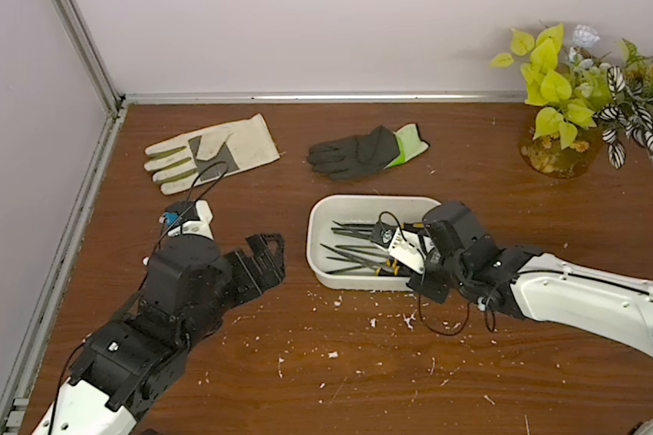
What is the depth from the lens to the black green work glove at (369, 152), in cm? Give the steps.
Actual size ≈ 24.4 cm
Opposite edges: (313, 165), (425, 138)
Size in pixels = sqrt((425 - 313)^2 + (165 - 138)^2) = 115 px
Focal length ≈ 560 px
Depth = focal length * actual size / size in pixels = 560 * 24.4 / 115 = 118.8 cm
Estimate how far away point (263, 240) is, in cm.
68.7
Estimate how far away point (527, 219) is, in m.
1.045
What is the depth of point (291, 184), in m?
1.102
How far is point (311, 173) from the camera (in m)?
1.112
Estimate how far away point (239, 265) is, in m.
0.662
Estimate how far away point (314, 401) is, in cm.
84.0
